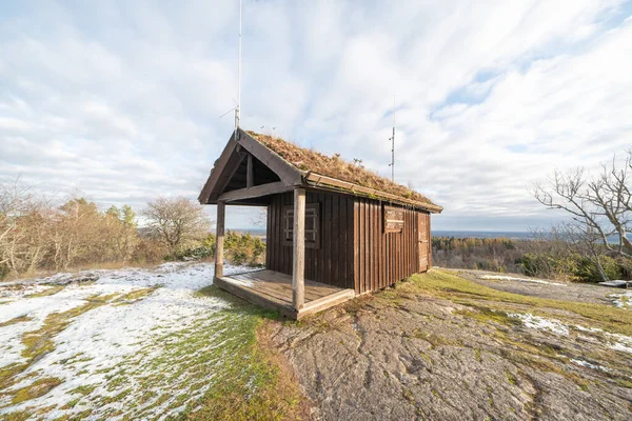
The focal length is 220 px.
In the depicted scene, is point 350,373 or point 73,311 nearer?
point 350,373

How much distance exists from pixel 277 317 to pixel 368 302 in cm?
202

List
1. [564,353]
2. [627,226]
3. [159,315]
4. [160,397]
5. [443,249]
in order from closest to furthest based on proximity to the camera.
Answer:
[160,397], [564,353], [159,315], [627,226], [443,249]

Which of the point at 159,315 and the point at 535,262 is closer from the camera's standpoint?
the point at 159,315

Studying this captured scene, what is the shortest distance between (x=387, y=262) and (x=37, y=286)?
10.0 meters

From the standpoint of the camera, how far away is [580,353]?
9.78 feet

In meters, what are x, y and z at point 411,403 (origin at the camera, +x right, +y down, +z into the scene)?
(0.91, 1.84, 2.10)

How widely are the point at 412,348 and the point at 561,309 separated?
169 inches

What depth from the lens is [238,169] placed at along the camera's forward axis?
579cm

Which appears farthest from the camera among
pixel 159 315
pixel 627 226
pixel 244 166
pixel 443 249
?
pixel 443 249

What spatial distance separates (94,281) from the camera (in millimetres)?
7023

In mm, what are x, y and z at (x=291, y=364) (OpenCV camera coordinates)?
(-309, 1928, 2756)

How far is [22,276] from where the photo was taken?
26.3ft

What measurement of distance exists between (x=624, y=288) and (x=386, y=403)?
11.5 m

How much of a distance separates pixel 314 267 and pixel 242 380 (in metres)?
3.43

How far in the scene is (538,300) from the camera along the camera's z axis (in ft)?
17.5

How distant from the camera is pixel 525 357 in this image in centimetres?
286

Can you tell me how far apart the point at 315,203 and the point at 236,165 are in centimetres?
222

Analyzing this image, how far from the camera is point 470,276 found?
28.6 ft

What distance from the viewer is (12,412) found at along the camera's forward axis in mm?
2113

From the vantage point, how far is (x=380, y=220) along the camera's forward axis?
5.69 m

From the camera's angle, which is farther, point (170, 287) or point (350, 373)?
point (170, 287)

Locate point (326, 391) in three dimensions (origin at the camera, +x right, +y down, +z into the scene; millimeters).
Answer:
(104, 1886, 2303)
